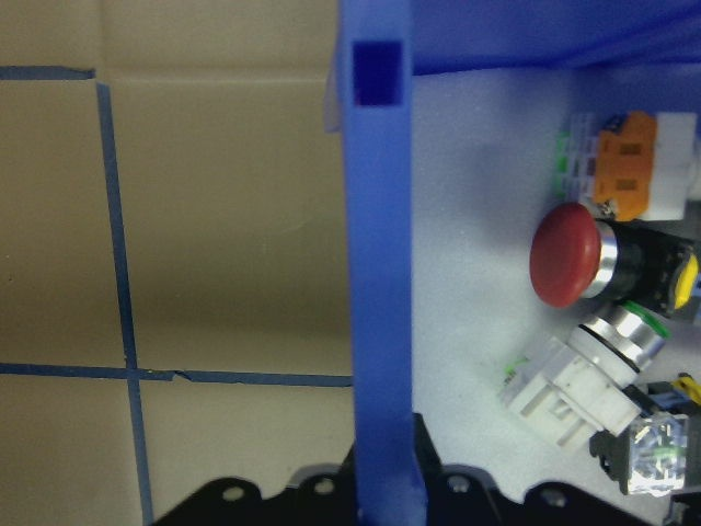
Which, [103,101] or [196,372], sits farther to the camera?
[196,372]

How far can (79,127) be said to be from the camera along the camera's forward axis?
38.3 cm

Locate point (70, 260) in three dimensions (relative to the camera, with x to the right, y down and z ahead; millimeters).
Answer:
(-229, -2, 407)

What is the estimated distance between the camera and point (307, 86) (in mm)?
366

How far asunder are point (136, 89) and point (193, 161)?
6.6 centimetres

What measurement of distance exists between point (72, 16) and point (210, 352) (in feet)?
0.891

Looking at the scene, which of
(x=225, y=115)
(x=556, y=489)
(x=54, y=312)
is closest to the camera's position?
(x=556, y=489)

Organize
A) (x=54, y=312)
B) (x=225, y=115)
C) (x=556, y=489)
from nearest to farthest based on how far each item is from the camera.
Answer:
(x=556, y=489), (x=225, y=115), (x=54, y=312)

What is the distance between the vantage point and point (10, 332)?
0.425 meters

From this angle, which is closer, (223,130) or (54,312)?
(223,130)

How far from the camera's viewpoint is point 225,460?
438 millimetres

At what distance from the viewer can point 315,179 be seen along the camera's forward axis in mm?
380

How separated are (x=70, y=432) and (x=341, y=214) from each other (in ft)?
1.010

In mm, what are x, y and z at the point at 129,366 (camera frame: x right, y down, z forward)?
(-189, 87, 424)

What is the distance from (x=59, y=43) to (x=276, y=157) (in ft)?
0.587

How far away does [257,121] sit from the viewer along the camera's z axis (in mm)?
374

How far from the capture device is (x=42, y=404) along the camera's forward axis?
17.25 inches

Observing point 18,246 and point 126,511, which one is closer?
point 18,246

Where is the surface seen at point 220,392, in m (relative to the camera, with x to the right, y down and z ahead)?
(-0.112, 0.109, 0.424)

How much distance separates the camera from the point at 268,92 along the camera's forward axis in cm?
36.9

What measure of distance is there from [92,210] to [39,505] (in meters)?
0.284

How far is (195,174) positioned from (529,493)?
1.111 feet

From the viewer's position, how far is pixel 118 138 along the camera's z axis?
383 mm
